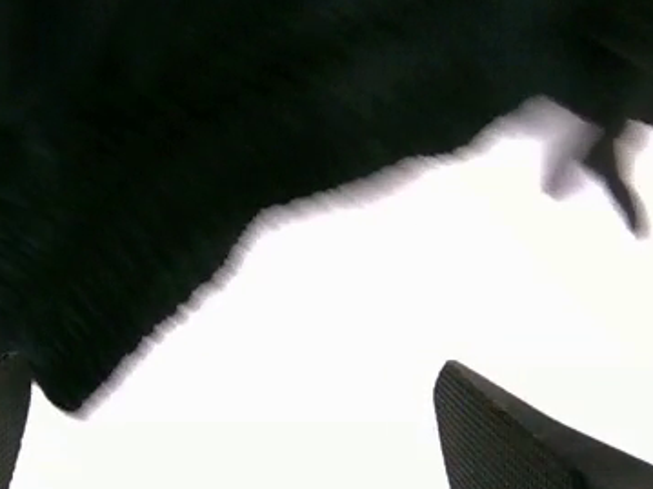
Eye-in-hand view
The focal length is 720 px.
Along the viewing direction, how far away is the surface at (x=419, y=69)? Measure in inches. 7.0
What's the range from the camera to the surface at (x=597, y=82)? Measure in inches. 7.4
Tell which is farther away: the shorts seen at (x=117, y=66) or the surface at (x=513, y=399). shorts seen at (x=117, y=66)
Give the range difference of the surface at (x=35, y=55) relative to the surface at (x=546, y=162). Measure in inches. -2.7
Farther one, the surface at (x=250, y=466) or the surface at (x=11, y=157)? surface at (x=250, y=466)
